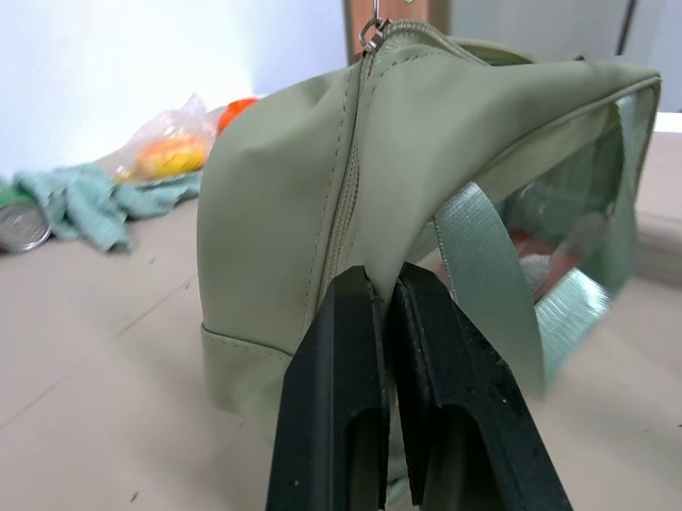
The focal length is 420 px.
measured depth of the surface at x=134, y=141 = 68.3 cm
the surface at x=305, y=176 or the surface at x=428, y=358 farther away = The surface at x=305, y=176
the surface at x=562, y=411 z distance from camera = 21.4 cm
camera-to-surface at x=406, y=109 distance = 10.2 cm
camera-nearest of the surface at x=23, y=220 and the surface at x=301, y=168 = The surface at x=301, y=168
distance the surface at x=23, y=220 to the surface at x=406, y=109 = 46.0 cm
